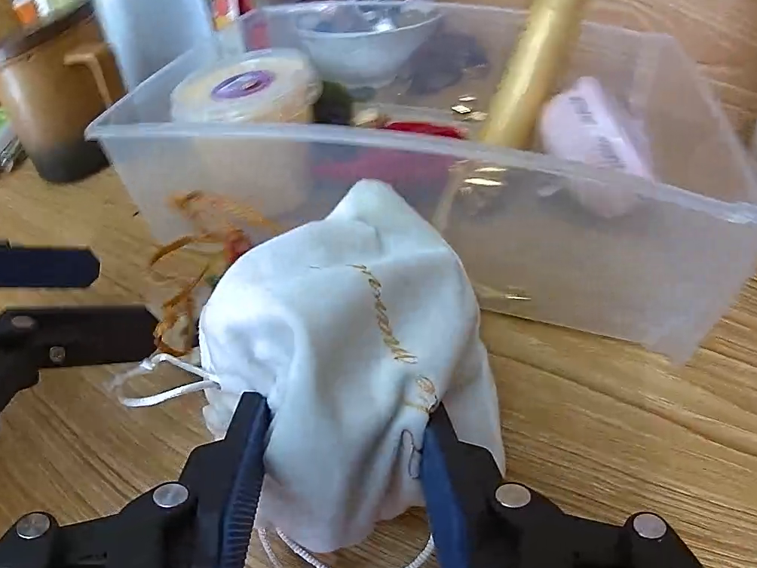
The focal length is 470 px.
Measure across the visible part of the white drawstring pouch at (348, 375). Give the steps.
True size ≈ 7.8 cm
Edges: (276, 236), (417, 505)
Size in pixels = sqrt((417 - 276)^2 + (505 - 236)^2) = 304 px
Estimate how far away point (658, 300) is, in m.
0.129
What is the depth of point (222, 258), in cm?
18.6
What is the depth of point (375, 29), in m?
0.249
